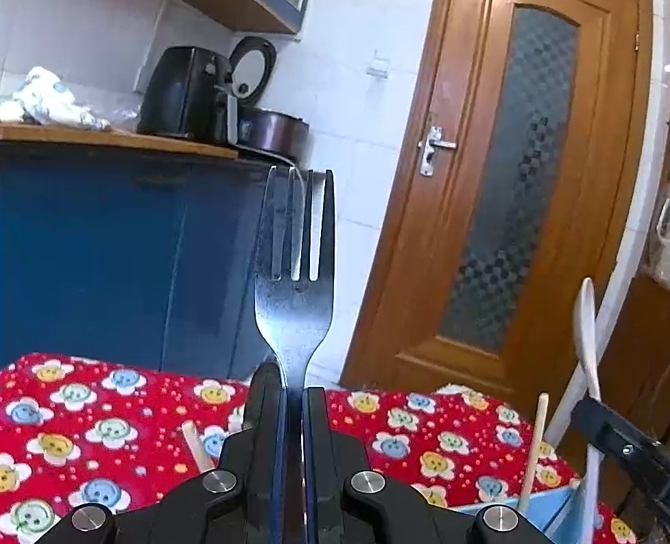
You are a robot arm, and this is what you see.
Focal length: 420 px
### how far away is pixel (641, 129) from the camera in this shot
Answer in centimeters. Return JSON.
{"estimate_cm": 117.6}

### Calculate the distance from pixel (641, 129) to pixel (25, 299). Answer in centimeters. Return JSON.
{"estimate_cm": 180.4}

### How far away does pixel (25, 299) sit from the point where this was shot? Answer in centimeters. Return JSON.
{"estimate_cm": 50.7}

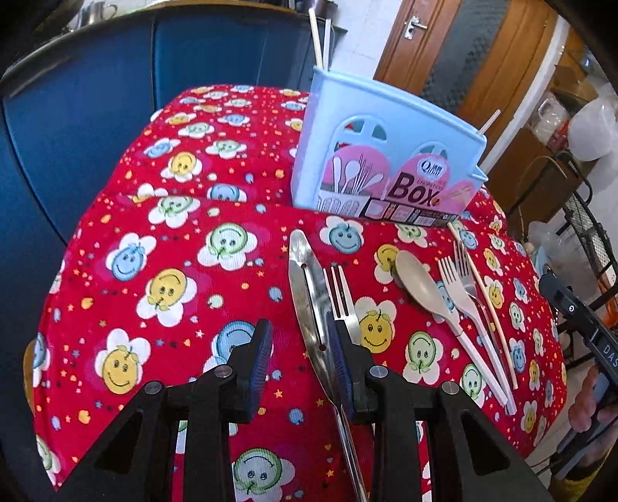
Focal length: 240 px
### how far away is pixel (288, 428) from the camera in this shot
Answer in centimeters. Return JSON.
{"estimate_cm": 10.6}

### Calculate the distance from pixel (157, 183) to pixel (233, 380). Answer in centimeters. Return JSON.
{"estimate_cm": 19.3}

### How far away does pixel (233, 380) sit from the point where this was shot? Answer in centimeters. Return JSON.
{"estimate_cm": 7.2}

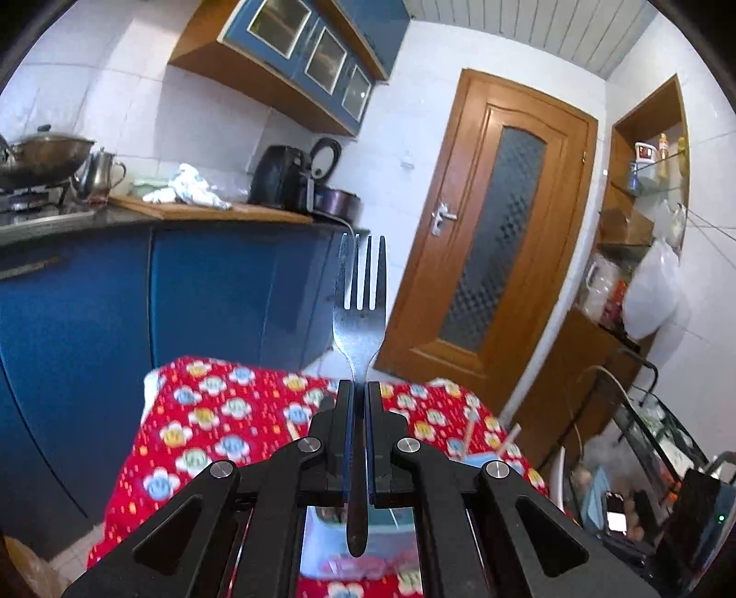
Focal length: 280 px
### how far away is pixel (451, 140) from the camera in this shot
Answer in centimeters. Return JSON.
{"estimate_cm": 126.5}

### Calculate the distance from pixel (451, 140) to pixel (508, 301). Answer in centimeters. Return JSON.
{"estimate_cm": 92.4}

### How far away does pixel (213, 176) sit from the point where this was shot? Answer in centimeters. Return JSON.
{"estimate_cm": 101.1}

